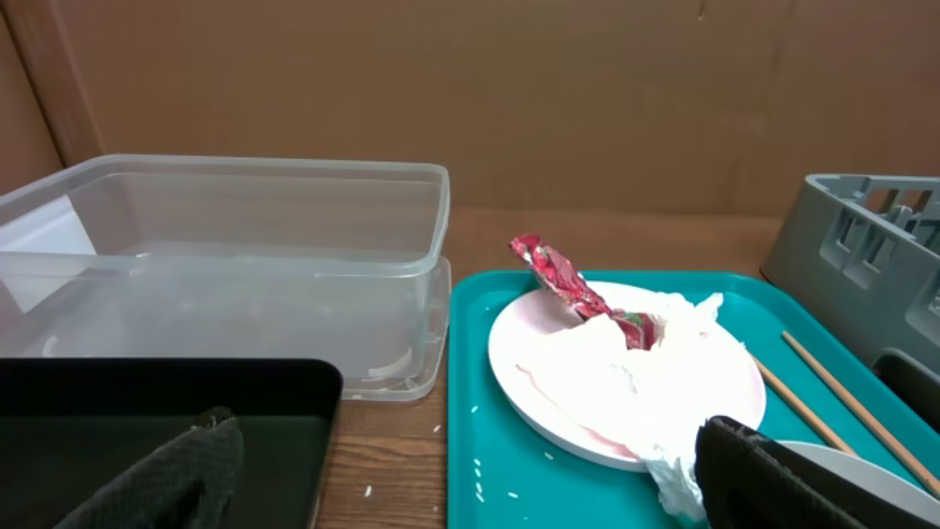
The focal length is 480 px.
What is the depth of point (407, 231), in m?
0.460
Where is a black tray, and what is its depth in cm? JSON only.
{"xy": [93, 410], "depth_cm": 30.0}
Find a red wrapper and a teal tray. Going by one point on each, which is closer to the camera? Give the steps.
Red wrapper: pixel (552, 269), depth ≈ 37.7 cm
Teal tray: pixel (576, 492), depth ≈ 26.8 cm
Depths: 26.8 < 37.7
Closer to the camera: teal tray
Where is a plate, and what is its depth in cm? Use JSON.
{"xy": [536, 315], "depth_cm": 38.7}
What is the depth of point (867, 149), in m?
0.573
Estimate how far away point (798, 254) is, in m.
0.442
